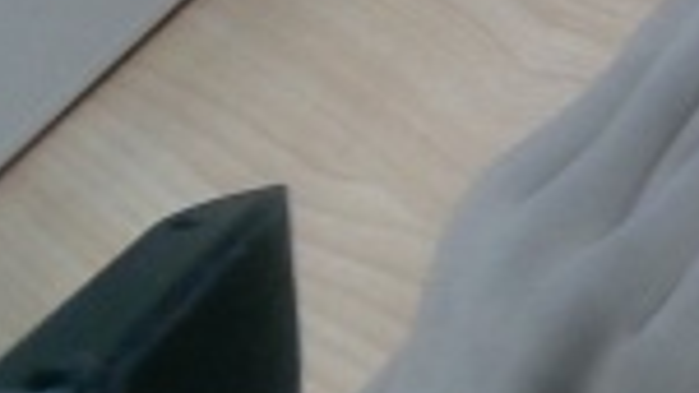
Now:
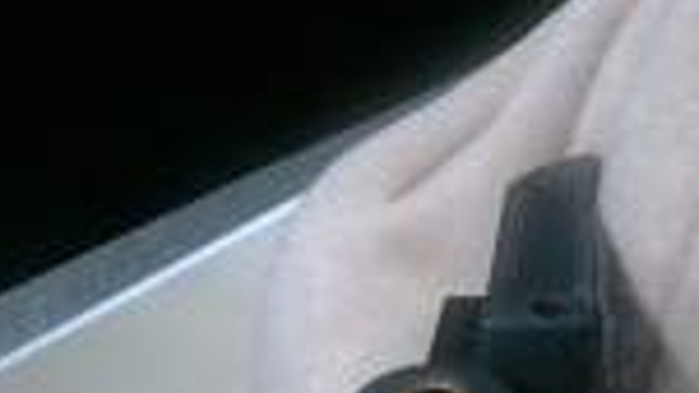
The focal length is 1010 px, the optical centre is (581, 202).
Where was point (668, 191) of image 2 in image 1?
moved
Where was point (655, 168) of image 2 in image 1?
moved
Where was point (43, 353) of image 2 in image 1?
out of view
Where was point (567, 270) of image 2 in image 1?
on the gripper
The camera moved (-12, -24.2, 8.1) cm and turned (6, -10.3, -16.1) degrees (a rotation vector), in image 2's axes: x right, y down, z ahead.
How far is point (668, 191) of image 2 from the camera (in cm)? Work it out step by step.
Same point in image 1: it moved, so can't triangulate
Depth ≈ 8.9 cm
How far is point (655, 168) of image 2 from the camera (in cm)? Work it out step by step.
Same point in image 1: it moved, so can't triangulate
Depth ≈ 9.0 cm
